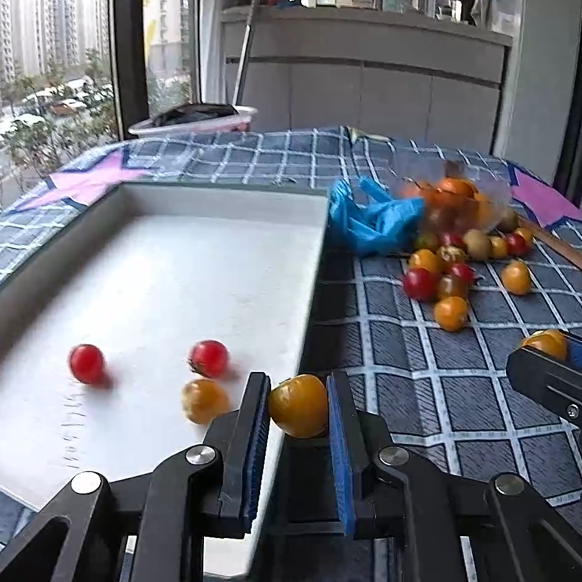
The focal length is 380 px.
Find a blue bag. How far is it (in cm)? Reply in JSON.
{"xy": [381, 226], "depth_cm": 29.5}
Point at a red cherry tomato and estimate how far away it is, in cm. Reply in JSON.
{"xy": [208, 358], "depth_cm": 18.1}
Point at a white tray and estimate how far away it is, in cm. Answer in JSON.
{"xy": [157, 270], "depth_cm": 26.8}
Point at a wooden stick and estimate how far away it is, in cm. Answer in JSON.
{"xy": [557, 245], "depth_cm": 31.5}
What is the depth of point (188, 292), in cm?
24.7
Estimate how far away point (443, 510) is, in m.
0.060
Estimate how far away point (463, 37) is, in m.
1.122
